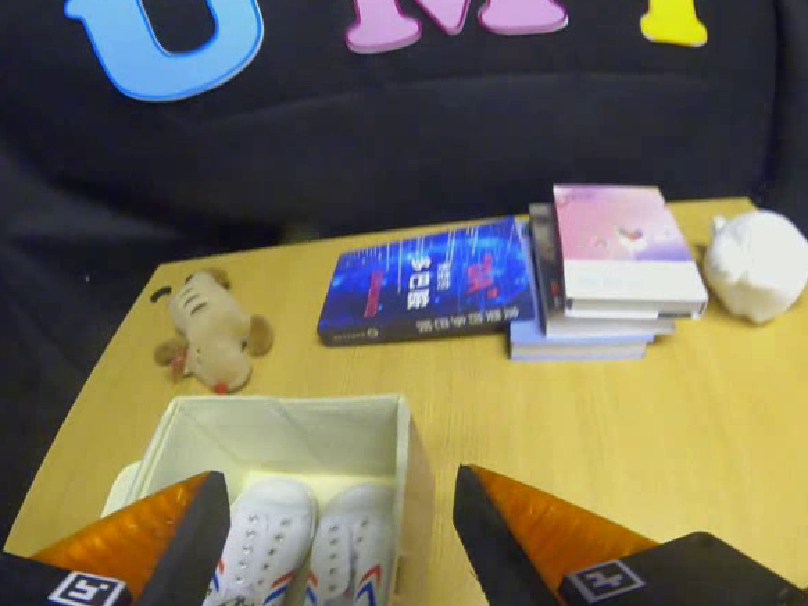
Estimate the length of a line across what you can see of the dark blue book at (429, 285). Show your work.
Real size ~ 27.2 cm
Opposite edges: (325, 301), (532, 270)
Size in the image = sqrt((532 - 325)**2 + (301 - 270)**2) = 209 px
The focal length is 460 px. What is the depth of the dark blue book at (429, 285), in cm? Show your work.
Depth = focal length * real size / size in the image = 460 * 27.2 / 209 = 59.9 cm
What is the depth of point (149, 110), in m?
0.703
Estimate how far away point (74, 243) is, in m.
0.924
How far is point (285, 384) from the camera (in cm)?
56.9
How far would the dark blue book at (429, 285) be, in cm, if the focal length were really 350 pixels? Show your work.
Depth = focal length * real size / size in the image = 350 * 27.2 / 209 = 45.6 cm
